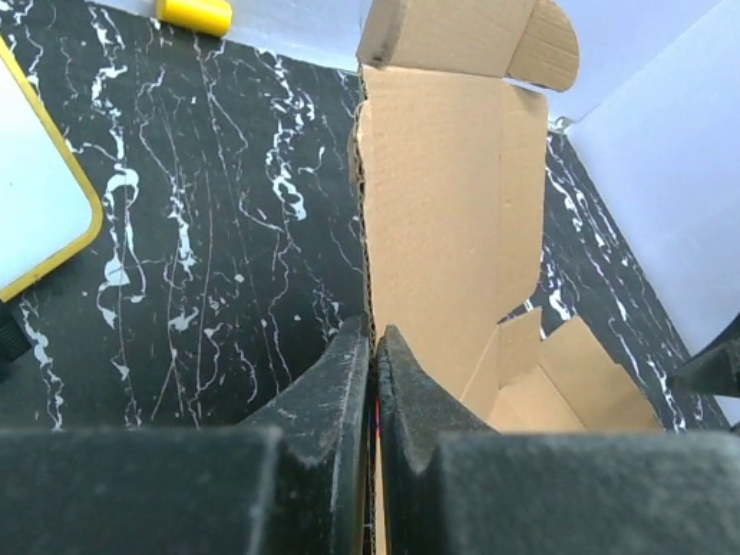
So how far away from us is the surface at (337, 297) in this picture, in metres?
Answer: Close to 0.431m.
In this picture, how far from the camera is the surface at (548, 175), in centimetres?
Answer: Approximately 75.1cm.
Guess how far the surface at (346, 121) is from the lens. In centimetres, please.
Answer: 55.8cm, roughly.
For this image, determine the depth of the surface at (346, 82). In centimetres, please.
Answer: Roughly 59.3cm from the viewpoint.
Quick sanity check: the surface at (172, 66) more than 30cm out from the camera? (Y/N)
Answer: Y.
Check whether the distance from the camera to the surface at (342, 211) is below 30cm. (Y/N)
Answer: N.
